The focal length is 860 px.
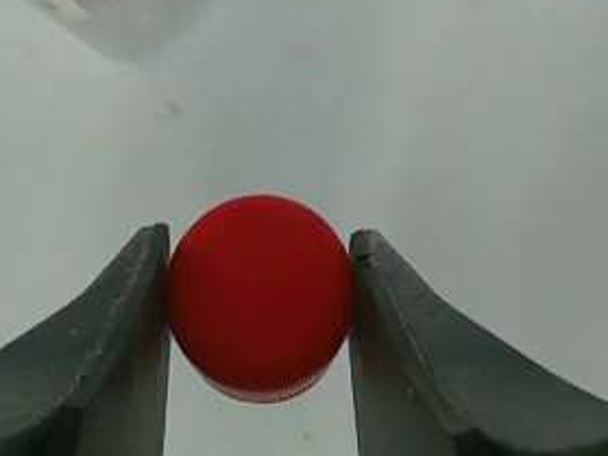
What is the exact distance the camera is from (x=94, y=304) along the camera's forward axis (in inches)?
4.23

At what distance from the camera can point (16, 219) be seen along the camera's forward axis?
0.363 m

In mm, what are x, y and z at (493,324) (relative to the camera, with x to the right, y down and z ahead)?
(72, 36, 331)

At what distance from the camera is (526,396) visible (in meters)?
0.081

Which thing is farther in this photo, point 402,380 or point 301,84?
point 301,84

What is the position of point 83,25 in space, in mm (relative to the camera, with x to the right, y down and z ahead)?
(-81, -75, 306)

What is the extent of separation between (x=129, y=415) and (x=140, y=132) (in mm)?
271

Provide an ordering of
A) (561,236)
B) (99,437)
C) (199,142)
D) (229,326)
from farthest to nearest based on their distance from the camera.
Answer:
1. (199,142)
2. (561,236)
3. (229,326)
4. (99,437)

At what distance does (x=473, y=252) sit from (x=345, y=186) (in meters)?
0.056

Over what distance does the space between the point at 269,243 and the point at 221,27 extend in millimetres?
245

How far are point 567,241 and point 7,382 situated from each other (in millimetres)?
279

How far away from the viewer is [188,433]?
343mm

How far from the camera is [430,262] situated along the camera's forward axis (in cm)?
33.7

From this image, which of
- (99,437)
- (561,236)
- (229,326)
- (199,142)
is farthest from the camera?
(199,142)

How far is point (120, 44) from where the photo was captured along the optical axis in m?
0.338

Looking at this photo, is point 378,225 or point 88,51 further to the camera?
point 88,51

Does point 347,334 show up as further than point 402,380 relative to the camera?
Yes

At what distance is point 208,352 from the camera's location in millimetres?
128

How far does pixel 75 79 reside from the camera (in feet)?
1.200

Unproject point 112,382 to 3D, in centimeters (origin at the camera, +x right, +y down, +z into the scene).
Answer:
(-2.0, 1.6, 8.9)

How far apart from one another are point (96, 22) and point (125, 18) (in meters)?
0.012

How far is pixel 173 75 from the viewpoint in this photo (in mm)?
360

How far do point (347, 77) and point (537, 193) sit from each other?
8.8 cm
